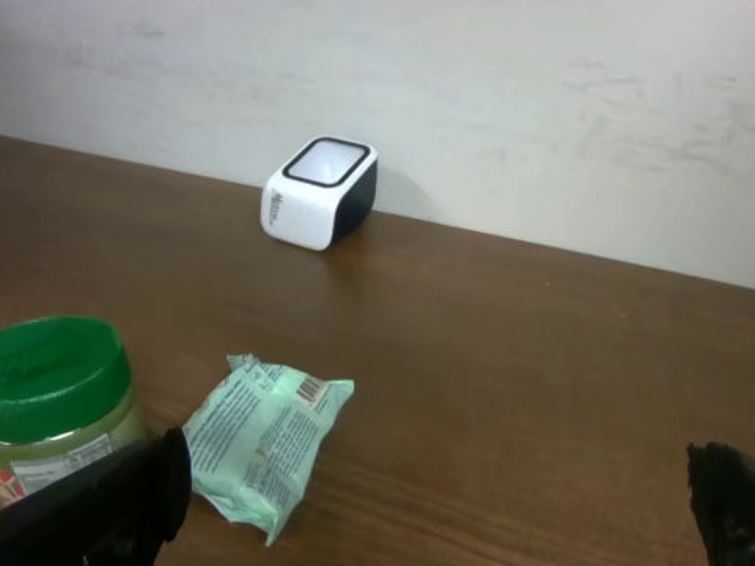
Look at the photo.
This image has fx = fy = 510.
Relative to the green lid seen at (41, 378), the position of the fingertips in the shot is lower.
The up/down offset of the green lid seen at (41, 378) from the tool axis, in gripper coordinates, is 51 millimetres down.
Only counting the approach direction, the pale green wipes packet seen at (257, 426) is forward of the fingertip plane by 143 millimetres.
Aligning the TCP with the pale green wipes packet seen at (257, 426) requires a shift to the left.
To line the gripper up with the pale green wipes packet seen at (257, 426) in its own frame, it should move 93 millimetres to the left and 113 millimetres down.
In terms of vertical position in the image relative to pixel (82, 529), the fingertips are further up.
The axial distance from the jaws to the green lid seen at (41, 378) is 99 millimetres.
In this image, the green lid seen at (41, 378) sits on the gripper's left.
